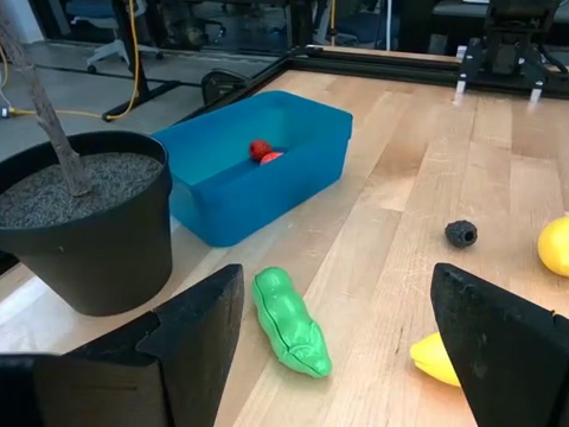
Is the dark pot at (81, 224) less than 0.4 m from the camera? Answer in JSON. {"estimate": true}
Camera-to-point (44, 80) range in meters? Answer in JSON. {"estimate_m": 3.460}
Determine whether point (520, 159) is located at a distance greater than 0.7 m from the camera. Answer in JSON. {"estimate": false}
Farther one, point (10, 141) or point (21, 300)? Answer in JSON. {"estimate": "point (10, 141)"}
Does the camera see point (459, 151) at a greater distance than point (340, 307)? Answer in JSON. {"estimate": true}
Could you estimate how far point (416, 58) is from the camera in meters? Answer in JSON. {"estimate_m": 0.692}
